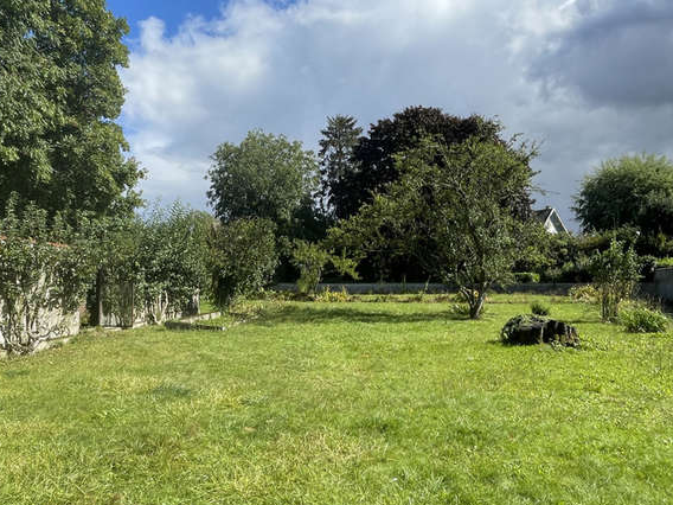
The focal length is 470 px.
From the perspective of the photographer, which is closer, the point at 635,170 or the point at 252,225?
the point at 252,225

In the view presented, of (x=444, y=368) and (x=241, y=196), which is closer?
(x=444, y=368)

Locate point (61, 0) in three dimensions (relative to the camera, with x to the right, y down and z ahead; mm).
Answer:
(-8576, -7777, 13425)

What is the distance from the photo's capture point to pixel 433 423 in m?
4.45

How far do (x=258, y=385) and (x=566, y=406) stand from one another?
331cm

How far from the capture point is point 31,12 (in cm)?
1095

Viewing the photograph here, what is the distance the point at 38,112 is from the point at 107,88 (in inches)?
207

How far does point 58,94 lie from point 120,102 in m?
3.09

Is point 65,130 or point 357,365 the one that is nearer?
point 357,365

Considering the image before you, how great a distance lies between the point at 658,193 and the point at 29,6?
30966 millimetres

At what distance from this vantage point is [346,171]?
3342 centimetres

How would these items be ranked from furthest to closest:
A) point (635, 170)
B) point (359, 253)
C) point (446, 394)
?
1. point (635, 170)
2. point (359, 253)
3. point (446, 394)

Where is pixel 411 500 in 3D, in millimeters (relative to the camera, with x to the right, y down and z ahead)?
(418, 1510, 3006)

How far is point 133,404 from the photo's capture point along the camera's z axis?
15.8ft

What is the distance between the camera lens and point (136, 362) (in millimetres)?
7229

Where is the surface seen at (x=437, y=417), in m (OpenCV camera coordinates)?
(0.88, 1.54, 4.62)

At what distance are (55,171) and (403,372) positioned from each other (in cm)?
1238

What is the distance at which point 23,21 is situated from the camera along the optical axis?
10722 millimetres

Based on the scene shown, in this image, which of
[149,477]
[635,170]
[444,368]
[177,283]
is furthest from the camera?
[635,170]

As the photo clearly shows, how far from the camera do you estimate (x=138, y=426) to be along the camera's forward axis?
13.7 ft

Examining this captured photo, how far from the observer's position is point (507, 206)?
592 inches

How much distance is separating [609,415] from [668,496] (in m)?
1.71

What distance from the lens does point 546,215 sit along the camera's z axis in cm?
3770
